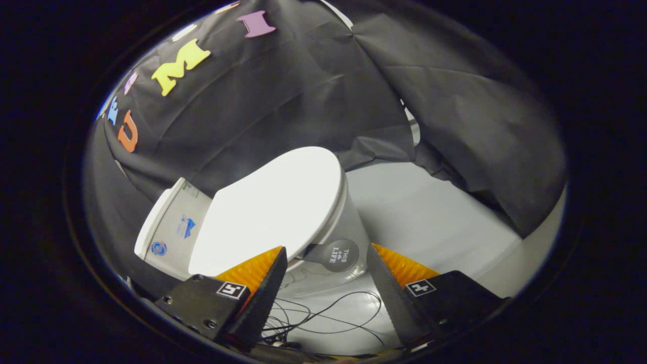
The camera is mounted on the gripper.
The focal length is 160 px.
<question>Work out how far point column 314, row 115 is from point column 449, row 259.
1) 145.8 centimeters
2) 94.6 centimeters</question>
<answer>2) 94.6 centimeters</answer>
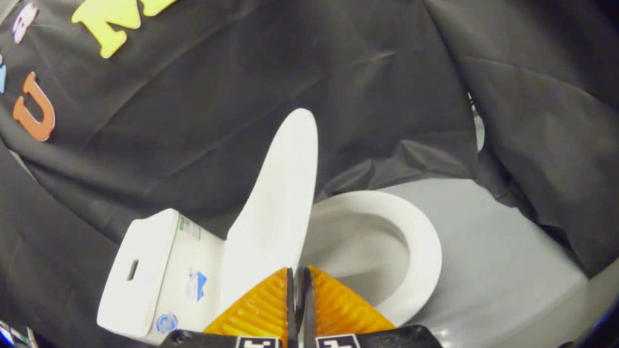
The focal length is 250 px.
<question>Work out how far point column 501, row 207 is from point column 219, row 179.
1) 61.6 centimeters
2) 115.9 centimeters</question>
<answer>2) 115.9 centimeters</answer>
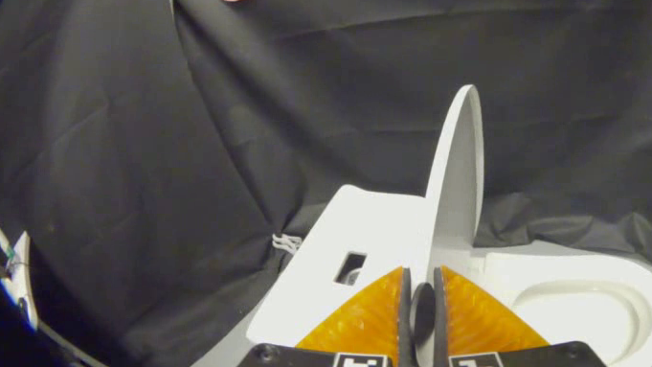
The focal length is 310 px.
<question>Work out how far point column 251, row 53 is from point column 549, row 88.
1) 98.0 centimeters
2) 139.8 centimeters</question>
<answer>1) 98.0 centimeters</answer>
